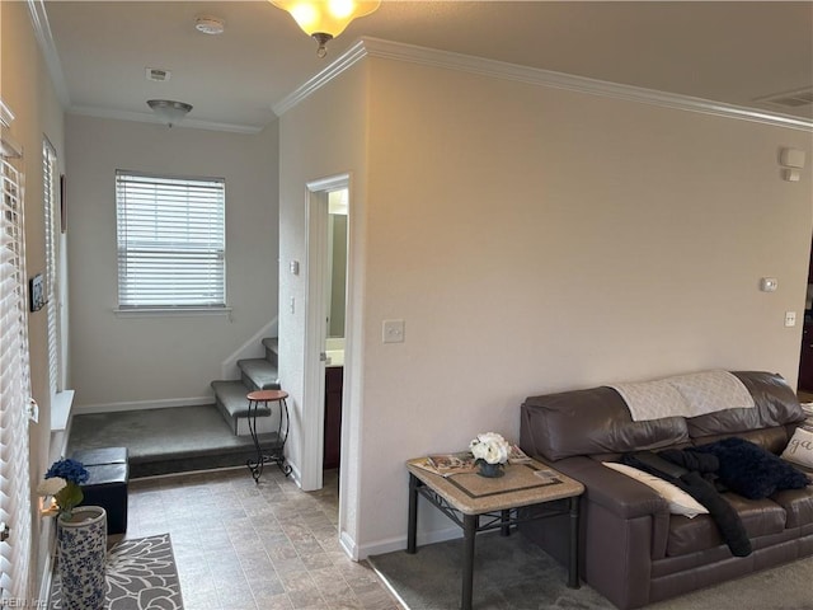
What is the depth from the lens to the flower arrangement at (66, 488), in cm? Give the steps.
Edges: (83, 464), (56, 511)
Physical size parallel to the image plane ≈ 23.6 cm
Size in the image = sqrt((83 - 56)^2 + (511 - 464)^2) = 54 px
Focal length ≈ 610 px
Distance = focal length * physical size / size in the image = 610 * 23.6 / 54 = 266.6 cm
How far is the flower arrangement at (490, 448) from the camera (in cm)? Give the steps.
Edges: (469, 448), (511, 448)
Physical size parallel to the image plane ≈ 20.8 cm
Size in the image = 511 - 469 = 42 px
Distance = focal length * physical size / size in the image = 610 * 20.8 / 42 = 302.1 cm
